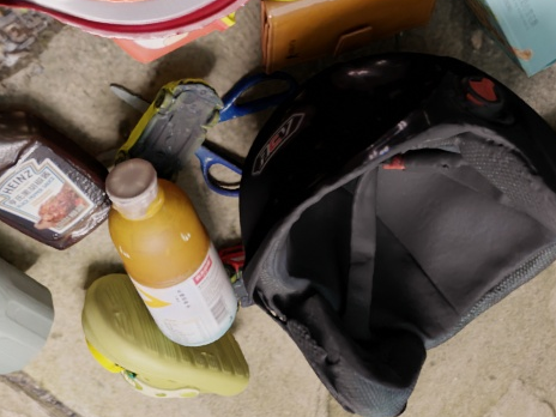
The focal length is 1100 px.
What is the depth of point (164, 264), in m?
0.789
